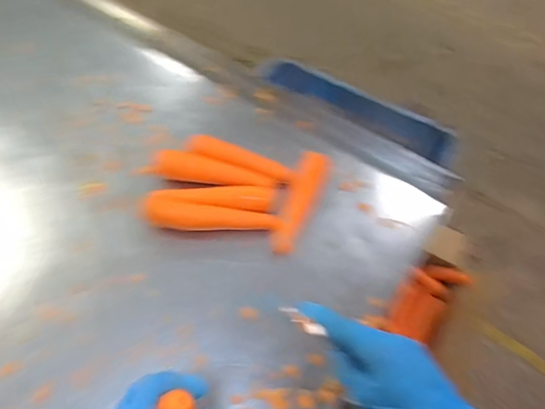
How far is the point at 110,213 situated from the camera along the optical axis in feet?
2.041

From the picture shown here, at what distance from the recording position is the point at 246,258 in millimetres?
588

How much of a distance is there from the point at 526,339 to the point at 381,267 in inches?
42.94

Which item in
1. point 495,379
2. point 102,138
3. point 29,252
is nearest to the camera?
point 29,252

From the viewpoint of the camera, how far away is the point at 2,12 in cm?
83.2

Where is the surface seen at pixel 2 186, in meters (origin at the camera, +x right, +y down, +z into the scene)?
(-0.434, -0.029, 0.614)

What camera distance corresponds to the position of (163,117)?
2.280 feet

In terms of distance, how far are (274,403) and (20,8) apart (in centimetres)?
93.3

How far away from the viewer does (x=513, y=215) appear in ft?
4.917

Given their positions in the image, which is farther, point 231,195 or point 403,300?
point 403,300

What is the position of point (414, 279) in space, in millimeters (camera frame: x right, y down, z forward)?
(461, 243, 1341)

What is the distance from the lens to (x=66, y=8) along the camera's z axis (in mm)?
828

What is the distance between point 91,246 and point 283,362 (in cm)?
33.3

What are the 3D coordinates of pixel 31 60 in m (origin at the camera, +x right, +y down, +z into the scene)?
(-0.487, -0.292, 0.776)

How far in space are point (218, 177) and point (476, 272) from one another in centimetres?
115.5

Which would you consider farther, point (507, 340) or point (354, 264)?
point (507, 340)

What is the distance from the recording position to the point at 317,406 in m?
0.507

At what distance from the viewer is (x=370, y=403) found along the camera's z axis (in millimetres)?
343

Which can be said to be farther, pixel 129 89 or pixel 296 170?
pixel 129 89

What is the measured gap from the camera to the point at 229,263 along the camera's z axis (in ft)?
1.923

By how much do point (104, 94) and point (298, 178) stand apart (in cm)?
39.8

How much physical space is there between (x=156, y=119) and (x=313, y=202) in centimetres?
31.2

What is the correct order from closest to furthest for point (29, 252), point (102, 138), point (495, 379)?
point (29, 252) → point (102, 138) → point (495, 379)
